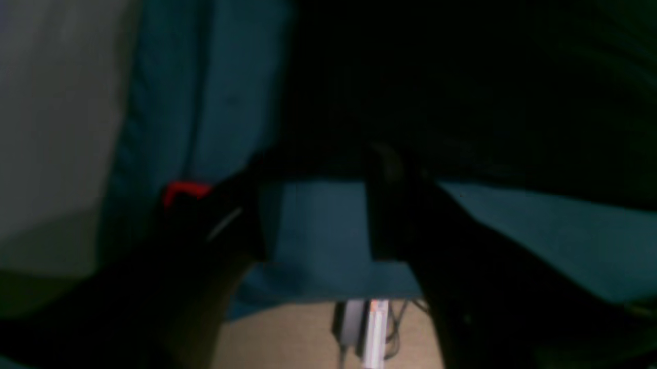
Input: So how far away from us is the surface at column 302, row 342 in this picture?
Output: approximately 884 millimetres
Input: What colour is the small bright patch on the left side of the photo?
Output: Bright red
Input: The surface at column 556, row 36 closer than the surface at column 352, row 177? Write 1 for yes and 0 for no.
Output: 0
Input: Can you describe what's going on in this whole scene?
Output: Two dark gripper fingers reach in over a spread of teal, cloth-like material, with a large black area beyond them. A small red patch shows beside the left finger, and a pale surface runs along the left side. At the bottom, a couple of slim, light-coloured objects and a thin dark cord lie on a tan surface.
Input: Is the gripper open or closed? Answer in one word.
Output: Open
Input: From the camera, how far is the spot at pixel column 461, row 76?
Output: approximately 176 millimetres
